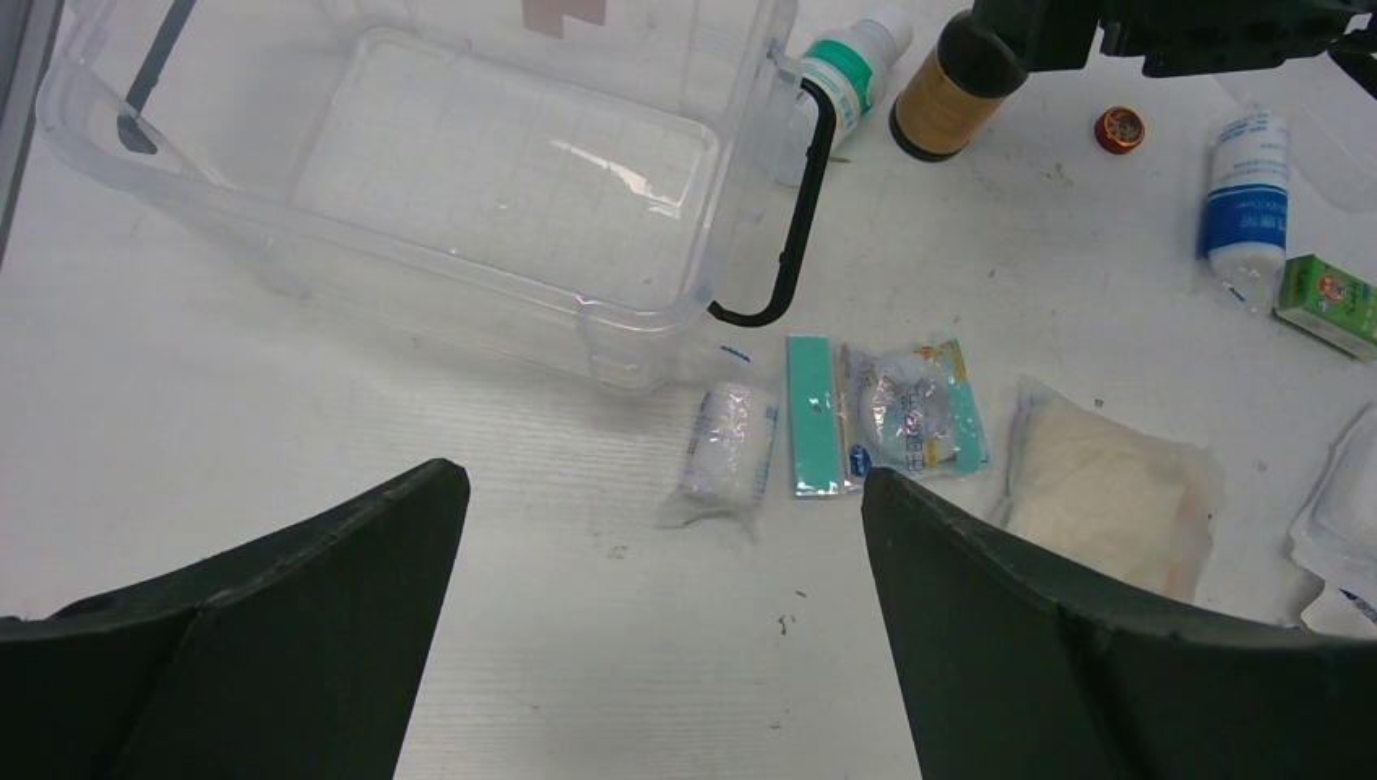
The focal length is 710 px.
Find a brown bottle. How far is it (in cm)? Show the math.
Pixel: (968, 77)
Edge pixels: (920, 65), (983, 123)
Span in pixels = √((983 − 920)² + (123 − 65)²) = 86 px
Real span ≈ 4.1 cm
Depth = focal length × real span / span in pixels = 710 × 4.1 / 86 = 33.8 cm
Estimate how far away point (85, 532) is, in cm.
30.1
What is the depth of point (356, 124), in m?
0.348
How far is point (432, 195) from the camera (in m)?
0.345
